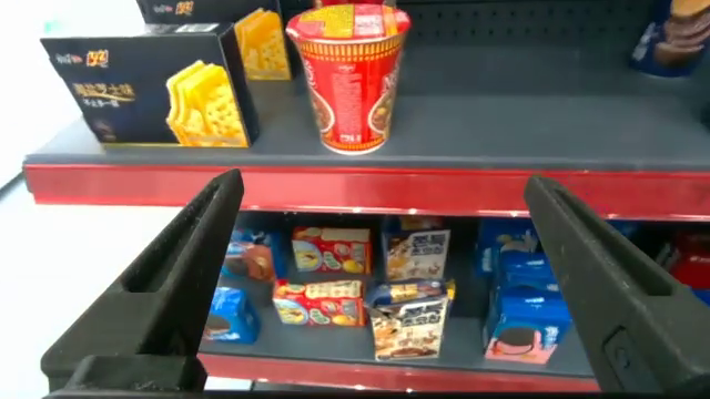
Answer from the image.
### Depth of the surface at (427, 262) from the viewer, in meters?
roughly 0.608 m

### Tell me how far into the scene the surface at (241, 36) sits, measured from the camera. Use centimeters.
roughly 39.9 cm

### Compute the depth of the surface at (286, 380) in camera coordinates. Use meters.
roughly 0.593 m

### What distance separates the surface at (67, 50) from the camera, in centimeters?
roughly 28.2 cm

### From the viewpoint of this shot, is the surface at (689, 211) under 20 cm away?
no

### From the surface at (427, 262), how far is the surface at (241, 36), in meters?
roughly 0.431 m

